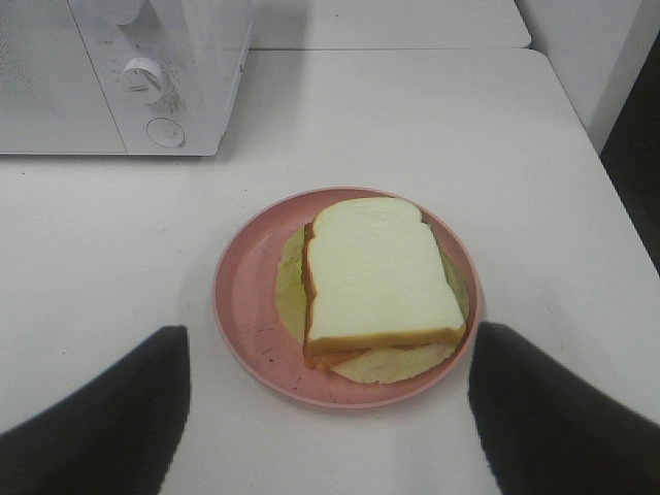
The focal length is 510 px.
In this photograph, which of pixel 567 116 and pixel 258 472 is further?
pixel 567 116

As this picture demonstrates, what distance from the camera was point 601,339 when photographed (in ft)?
1.313

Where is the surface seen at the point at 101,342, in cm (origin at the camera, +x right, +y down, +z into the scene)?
(-17.8, 9.0, 40.5)

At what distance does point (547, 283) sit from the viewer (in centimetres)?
43.7

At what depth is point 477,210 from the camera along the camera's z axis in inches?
19.49

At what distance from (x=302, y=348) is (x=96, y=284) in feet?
0.628

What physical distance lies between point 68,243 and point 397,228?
0.301 meters

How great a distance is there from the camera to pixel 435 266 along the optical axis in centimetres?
38.2

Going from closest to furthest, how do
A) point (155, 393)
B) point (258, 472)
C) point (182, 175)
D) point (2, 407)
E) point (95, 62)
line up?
point (155, 393)
point (258, 472)
point (2, 407)
point (95, 62)
point (182, 175)

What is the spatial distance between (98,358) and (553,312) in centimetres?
35.8

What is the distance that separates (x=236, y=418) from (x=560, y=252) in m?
0.308

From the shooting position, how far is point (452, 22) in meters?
0.745

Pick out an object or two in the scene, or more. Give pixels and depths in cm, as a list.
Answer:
- round plastic plate [242,309]: 41.5 cm
- thick sliced-bread sandwich [376,268]: 38.2 cm

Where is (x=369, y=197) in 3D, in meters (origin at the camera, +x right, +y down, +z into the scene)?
(0.037, -0.028, 0.474)

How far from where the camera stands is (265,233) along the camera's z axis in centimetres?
45.8

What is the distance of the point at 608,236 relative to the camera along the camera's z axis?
1.550ft

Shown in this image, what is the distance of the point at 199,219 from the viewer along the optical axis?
493 millimetres

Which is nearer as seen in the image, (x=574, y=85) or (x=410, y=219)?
(x=410, y=219)
